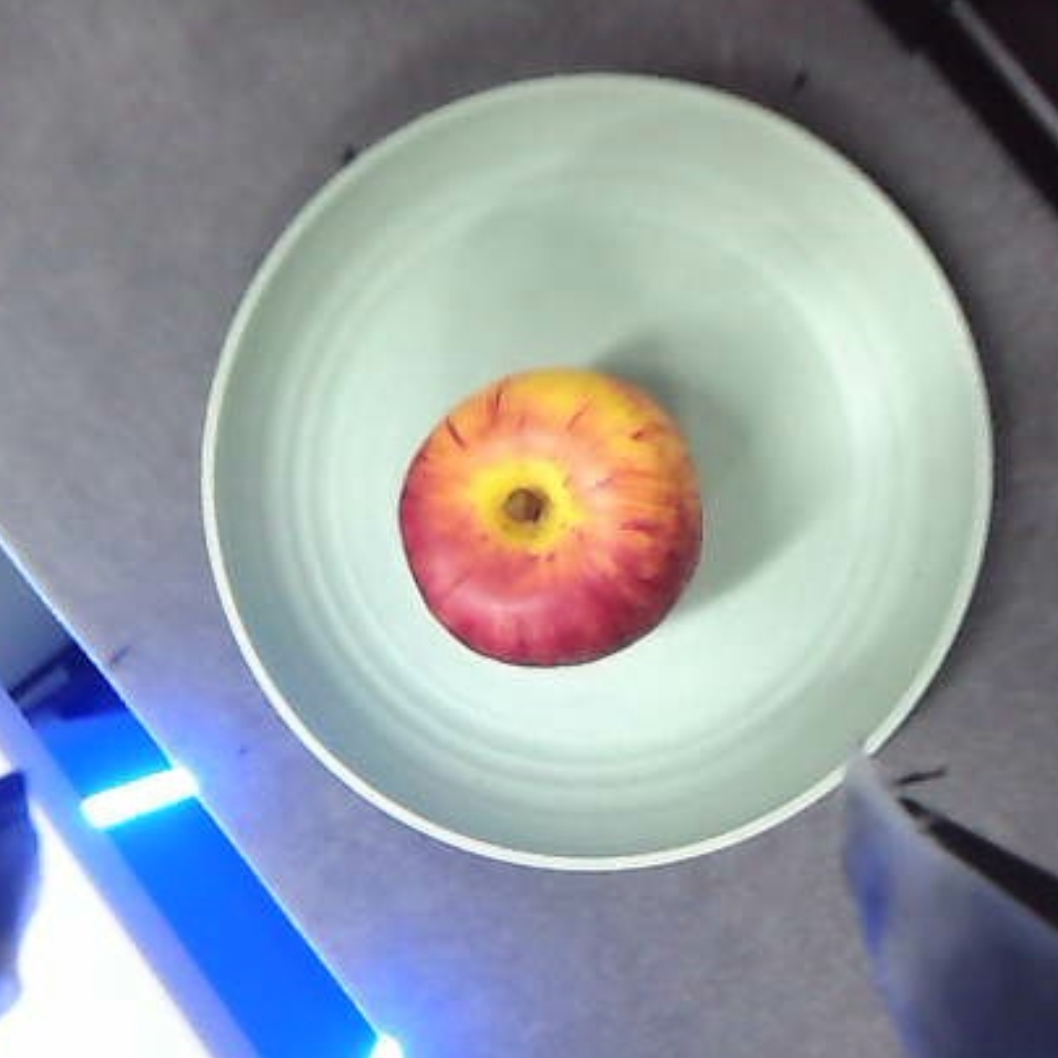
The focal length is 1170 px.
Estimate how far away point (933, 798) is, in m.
0.312
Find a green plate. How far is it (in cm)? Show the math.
Position in the image: (641, 228)
Edge pixels: (596, 77), (596, 868)
Apparent size = 868 - 77 = 791 px
True size ≈ 19.8 cm
Distance = focal length * true size / apparent size = 1170 * 19.8 / 791 = 29.3 cm
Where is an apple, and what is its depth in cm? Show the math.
Position in the image: (552, 497)
Edge pixels: (400, 517), (701, 517)
Apparent size = 701 - 400 = 301 px
True size ≈ 6.7 cm
Distance = focal length * true size / apparent size = 1170 * 6.7 / 301 = 26.0 cm
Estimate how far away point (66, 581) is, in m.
0.350
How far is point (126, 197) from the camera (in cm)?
33.6
